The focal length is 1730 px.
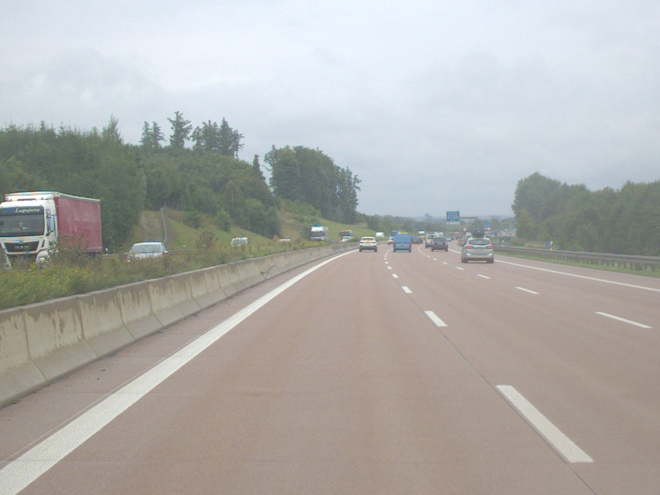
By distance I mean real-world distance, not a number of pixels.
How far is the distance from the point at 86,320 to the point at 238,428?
6803mm

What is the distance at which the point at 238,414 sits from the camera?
14.7 meters

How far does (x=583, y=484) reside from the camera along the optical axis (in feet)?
34.8

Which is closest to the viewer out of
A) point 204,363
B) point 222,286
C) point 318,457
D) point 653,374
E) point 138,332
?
point 318,457

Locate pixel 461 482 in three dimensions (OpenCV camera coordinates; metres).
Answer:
(0.82, 1.44, 10.72)

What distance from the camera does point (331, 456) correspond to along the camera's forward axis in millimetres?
11935

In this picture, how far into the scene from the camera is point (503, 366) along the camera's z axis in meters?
20.0

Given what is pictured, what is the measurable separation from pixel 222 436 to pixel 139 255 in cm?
1571

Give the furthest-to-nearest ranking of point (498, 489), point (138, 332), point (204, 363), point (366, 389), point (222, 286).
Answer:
1. point (222, 286)
2. point (138, 332)
3. point (204, 363)
4. point (366, 389)
5. point (498, 489)

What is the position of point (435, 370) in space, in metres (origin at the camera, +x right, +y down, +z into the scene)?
(1.18, 1.38, 19.54)

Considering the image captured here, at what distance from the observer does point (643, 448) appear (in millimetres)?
12492

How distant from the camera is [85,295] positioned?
2101 centimetres

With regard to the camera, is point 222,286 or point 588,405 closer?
point 588,405

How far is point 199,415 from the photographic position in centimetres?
1460

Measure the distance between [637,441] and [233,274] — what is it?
28813mm

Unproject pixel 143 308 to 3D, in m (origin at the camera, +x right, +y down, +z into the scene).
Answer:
(-2.70, 0.88, 25.21)

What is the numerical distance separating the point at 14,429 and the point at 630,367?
29.0 feet

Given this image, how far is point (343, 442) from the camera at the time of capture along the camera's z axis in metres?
12.9

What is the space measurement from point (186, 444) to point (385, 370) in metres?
7.03

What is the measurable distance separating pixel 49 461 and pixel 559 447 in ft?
11.9

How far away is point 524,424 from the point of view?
45.9ft

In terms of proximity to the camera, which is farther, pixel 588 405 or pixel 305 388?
pixel 305 388

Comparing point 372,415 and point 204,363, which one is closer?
point 372,415
